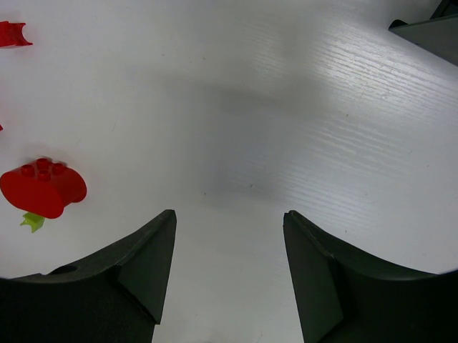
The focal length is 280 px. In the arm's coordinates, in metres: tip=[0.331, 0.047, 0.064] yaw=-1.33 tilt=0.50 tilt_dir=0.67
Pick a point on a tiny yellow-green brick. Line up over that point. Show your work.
Tiny yellow-green brick: at (36, 221)
Going straight down, the gripper lands at: (253, 161)
Offset right in the picture: about -0.225 m
Offset up in the picture: about -0.080 m
Picture right, in the arm's axes = (cos(yaw), sin(yaw)) = (cos(-1.33), sin(-1.33)) = (0.238, -0.971)
Picture up, in the arm's axes = (-sin(yaw), cos(yaw)) = (0.971, 0.238)
Move = offset right * picture right + offset up * picture up = -0.225 * (0.238, -0.971) + (-0.080) * (0.971, 0.238) = (-0.131, 0.199) m
New position = tip + move = (0.331, 0.047) + (-0.131, 0.199) = (0.200, 0.246) m
Length of the move = sqrt((-0.131)^2 + 0.199^2) = 0.238 m
Lined up to begin with (within 0.02 m)? 0.238 >= 0.02, so no
